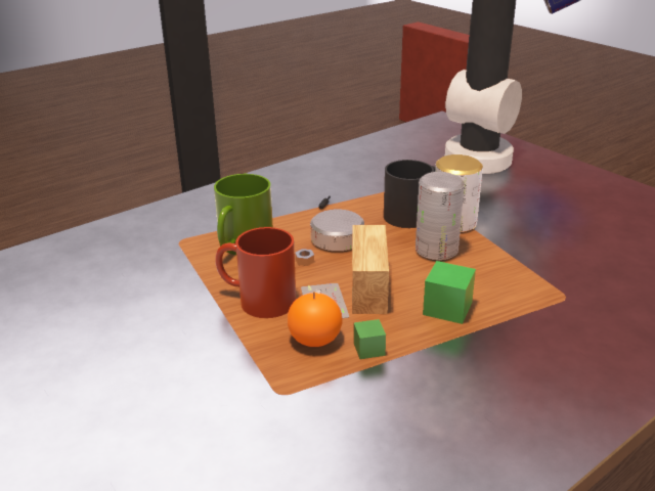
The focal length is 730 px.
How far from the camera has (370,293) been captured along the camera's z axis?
964 millimetres

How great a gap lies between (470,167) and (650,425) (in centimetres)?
47.9

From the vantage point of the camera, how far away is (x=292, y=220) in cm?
121.6

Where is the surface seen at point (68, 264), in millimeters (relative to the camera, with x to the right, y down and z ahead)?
(-390, 29, 1103)

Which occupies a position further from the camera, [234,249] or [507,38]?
[507,38]

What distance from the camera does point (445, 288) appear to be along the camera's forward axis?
0.943 metres

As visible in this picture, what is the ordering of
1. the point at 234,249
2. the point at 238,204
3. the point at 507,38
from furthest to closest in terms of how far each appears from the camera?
the point at 507,38 > the point at 238,204 > the point at 234,249

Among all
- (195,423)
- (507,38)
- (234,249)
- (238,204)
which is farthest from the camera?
(507,38)

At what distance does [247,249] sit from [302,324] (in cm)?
16.0

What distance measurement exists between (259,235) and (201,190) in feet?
1.185

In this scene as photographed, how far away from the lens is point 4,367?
0.895 m

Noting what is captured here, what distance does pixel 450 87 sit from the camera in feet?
4.421

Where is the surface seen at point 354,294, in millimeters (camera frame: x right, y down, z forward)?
(36, 65, 966)

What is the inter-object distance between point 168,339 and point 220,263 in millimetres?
126

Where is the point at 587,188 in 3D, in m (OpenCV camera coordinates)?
(0.473, -0.103, 1.310)

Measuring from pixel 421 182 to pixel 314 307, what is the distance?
283mm

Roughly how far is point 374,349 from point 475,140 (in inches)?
24.13

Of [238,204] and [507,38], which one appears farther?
[507,38]

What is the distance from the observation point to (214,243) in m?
1.151

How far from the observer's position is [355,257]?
0.977 metres

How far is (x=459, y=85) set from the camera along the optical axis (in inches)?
52.75

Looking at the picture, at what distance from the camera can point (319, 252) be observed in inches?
44.30
